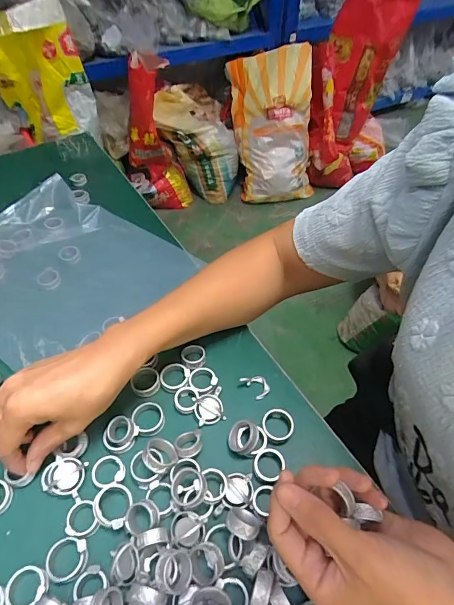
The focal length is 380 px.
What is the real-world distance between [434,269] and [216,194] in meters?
1.716

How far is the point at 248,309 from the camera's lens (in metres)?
0.381

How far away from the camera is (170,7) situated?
1.602m

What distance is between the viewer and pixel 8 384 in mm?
278

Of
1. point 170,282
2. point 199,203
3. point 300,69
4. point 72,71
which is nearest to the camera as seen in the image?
point 170,282

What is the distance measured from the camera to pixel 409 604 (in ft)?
0.641

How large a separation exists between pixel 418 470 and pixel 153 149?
5.125 feet

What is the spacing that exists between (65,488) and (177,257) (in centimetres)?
26.1

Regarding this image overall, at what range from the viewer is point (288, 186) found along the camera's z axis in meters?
1.794

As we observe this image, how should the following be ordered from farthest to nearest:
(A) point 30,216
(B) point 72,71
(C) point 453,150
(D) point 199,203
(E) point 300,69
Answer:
(D) point 199,203
(E) point 300,69
(B) point 72,71
(A) point 30,216
(C) point 453,150

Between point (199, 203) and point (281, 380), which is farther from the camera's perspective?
point (199, 203)

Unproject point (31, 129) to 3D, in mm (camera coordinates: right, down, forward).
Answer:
(-762, -675, 1476)

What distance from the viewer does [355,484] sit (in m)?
0.229

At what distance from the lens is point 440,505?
268 mm

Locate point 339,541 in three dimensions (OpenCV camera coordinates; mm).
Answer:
(61, 130, 205)

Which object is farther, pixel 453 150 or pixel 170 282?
pixel 170 282

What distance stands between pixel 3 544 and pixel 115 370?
150 mm

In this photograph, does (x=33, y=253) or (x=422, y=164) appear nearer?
(x=422, y=164)

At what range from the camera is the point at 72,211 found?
53.1 cm

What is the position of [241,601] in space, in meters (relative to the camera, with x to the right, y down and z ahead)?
(0.010, 0.198, 0.251)

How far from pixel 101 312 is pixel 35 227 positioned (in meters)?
0.194

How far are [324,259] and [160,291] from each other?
0.604 ft

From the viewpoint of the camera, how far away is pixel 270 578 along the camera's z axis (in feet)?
0.805
